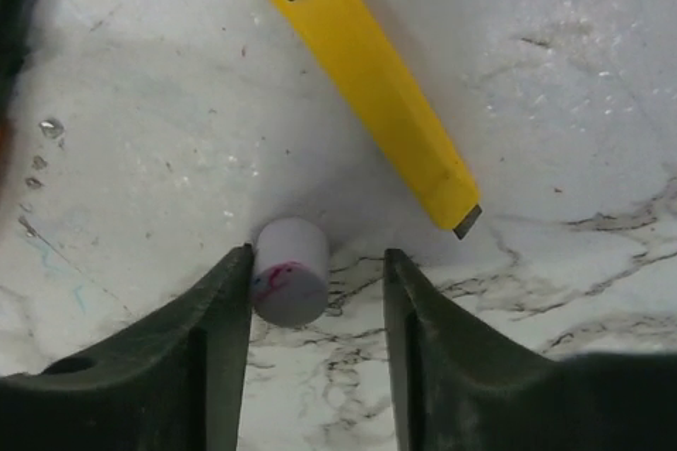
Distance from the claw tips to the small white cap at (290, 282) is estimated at 1.5 centimetres.
